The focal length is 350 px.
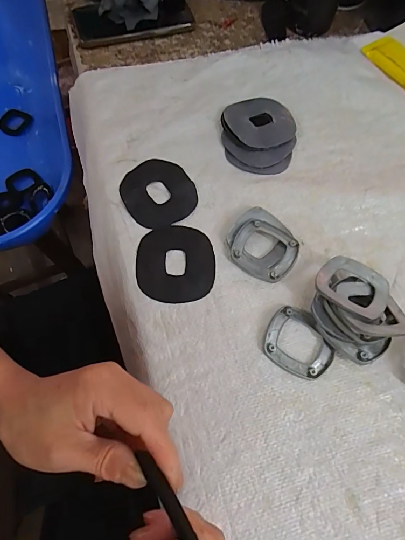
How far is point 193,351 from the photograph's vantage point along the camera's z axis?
0.317 meters

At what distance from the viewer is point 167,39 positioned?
0.482m

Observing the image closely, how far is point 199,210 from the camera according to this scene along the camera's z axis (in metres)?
0.375

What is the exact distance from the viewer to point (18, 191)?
64.3cm

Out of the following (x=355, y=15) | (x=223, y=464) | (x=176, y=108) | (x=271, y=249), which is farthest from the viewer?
(x=355, y=15)

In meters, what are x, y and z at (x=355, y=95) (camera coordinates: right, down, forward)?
(0.192, -0.223, 0.456)

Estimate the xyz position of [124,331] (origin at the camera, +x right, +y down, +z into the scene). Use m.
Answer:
(-0.083, 0.064, 0.361)

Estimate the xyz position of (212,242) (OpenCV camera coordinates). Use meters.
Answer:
(0.009, -0.029, 0.364)

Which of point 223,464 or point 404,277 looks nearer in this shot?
point 223,464

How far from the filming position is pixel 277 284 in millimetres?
347

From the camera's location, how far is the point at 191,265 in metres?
0.349

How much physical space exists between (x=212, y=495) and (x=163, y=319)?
144 millimetres

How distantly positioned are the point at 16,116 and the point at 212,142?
1.730ft

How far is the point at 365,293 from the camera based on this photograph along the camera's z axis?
33.4cm

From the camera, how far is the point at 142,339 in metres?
0.320

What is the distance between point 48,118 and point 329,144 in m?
0.589

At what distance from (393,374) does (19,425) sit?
0.304 metres

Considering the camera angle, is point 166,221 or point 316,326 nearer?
point 316,326

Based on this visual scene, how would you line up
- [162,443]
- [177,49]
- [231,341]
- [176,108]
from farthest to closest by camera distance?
[177,49] → [176,108] → [231,341] → [162,443]

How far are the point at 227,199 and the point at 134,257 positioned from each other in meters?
0.120

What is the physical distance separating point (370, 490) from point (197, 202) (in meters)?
0.295

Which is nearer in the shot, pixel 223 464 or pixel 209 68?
pixel 223 464

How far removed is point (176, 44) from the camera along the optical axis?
48.2 cm
